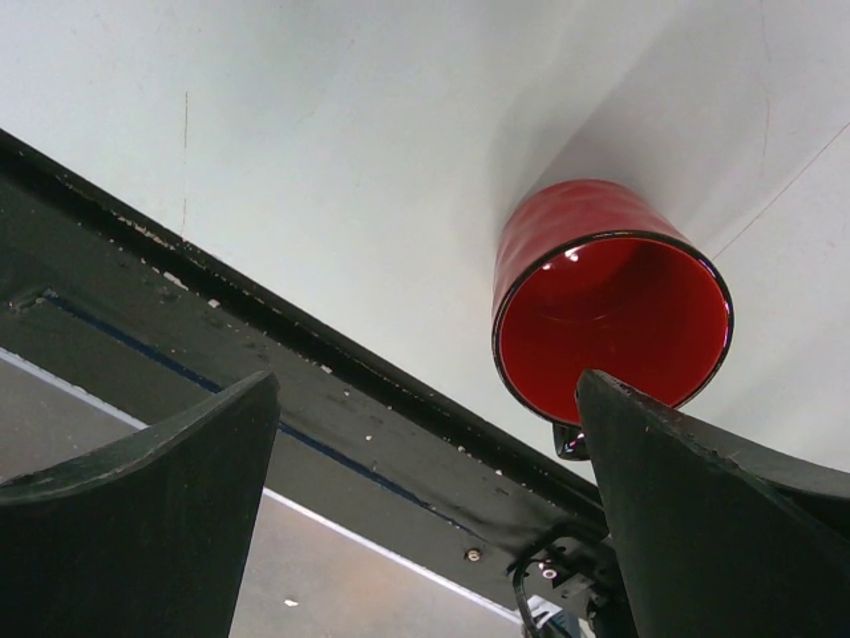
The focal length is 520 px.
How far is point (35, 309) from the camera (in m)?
0.312
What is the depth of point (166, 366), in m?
0.328
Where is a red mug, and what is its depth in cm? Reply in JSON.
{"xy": [603, 289], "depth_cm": 26.9}
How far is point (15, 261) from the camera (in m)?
0.297
